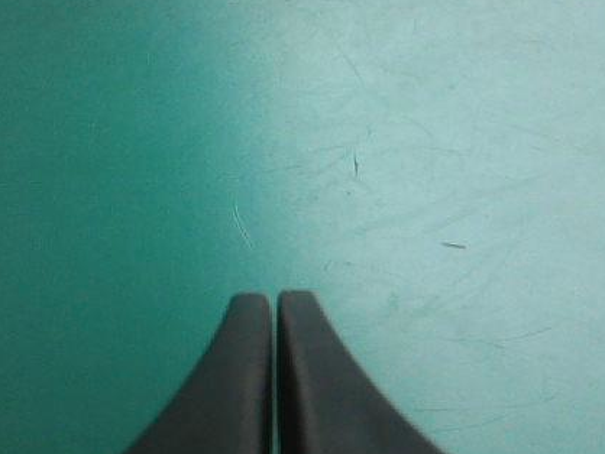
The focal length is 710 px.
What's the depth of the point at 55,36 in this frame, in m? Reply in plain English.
Estimated at 0.302 m.
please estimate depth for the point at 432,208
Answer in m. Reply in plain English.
0.293 m, roughly.
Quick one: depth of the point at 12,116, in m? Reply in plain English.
It's roughly 0.297 m from the lens.
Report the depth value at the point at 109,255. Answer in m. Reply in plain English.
0.290 m from the camera.
